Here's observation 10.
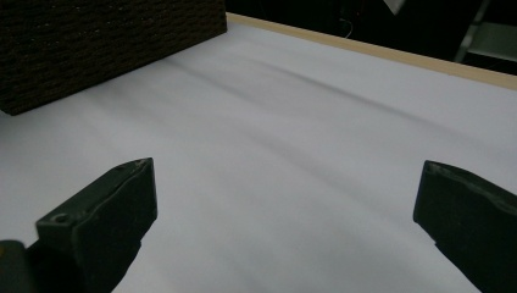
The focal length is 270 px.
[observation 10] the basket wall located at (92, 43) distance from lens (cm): 36
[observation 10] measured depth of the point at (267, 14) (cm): 150
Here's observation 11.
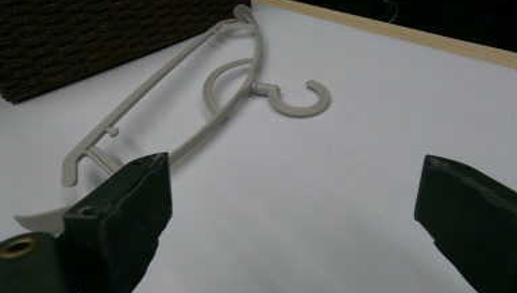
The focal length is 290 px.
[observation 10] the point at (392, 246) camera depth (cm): 19
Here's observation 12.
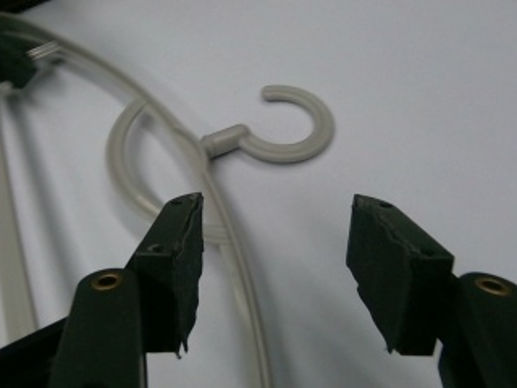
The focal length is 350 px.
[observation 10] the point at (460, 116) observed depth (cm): 28
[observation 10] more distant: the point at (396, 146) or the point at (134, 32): point at (134, 32)
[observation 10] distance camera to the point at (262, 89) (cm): 35
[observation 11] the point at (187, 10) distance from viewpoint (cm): 42
